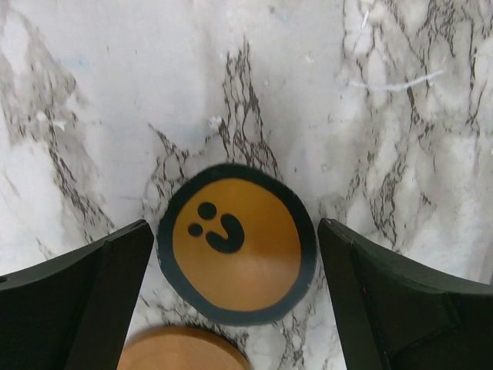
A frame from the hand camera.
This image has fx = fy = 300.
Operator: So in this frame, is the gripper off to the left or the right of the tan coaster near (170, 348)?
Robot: right
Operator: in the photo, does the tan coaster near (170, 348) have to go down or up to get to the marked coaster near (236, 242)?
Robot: up
